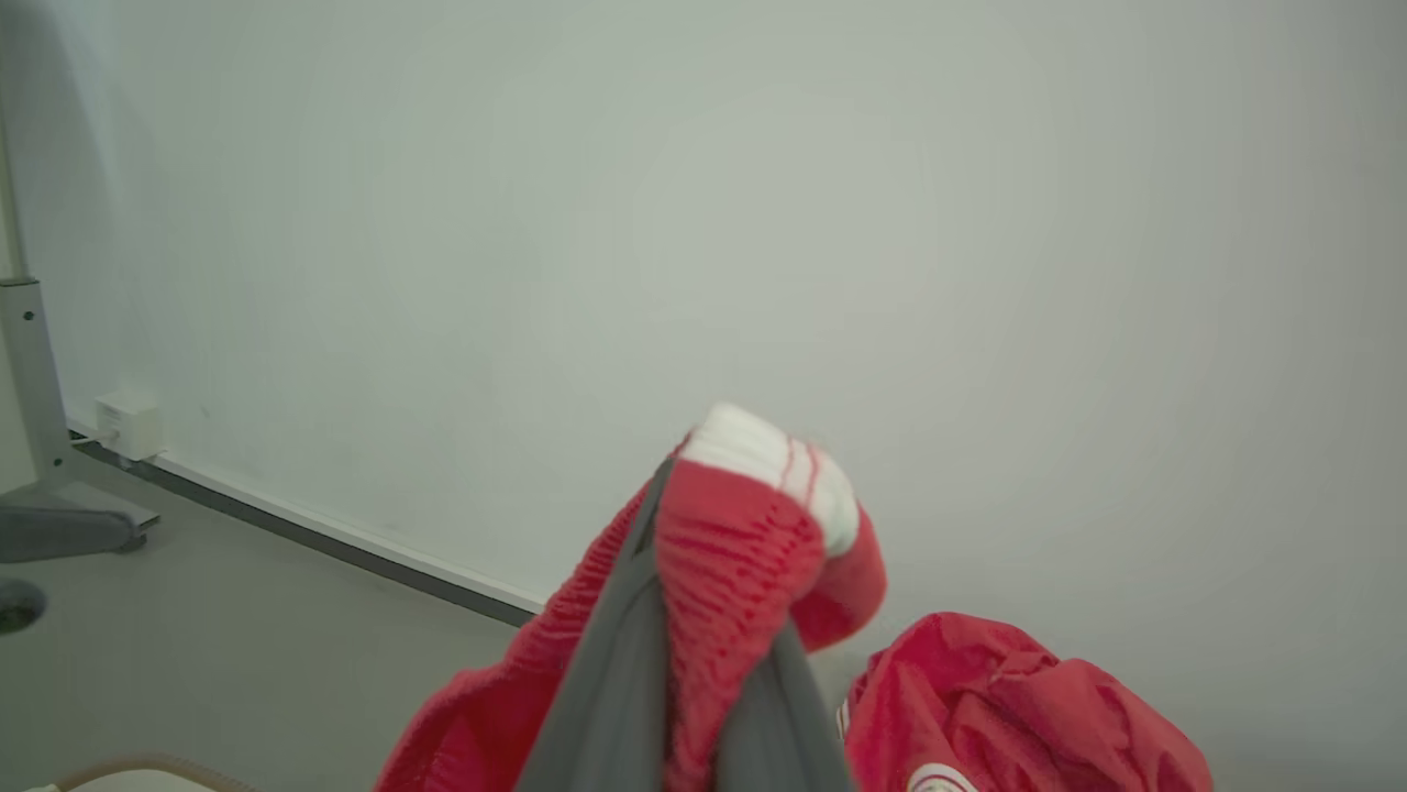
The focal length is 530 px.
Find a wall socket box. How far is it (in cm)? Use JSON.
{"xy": [126, 425], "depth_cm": 82.3}
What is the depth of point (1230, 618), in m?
0.583
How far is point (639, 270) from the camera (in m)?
0.606
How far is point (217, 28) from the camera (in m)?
0.618
